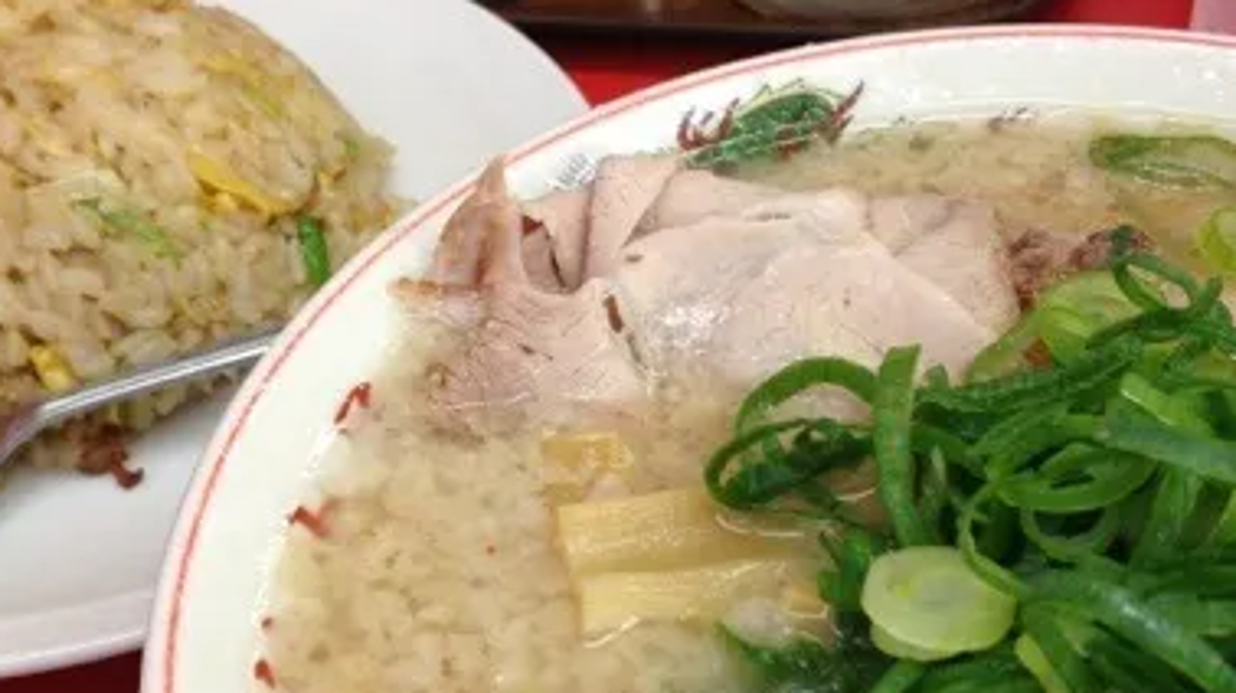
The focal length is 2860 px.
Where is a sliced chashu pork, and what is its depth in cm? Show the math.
Location: (698, 282)
Edge pixels: (429, 289), (1005, 269)
Apparent size = sqrt((1005 - 429)^2 + (289 - 269)^2) = 576 px
Physical size: about 9.6 cm
Distance from the camera = focal length * physical size / apparent size = 2860 * 9.6 / 576 = 47.7 cm
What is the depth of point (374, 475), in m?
0.46
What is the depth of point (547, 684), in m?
0.44
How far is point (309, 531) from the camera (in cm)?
45.0
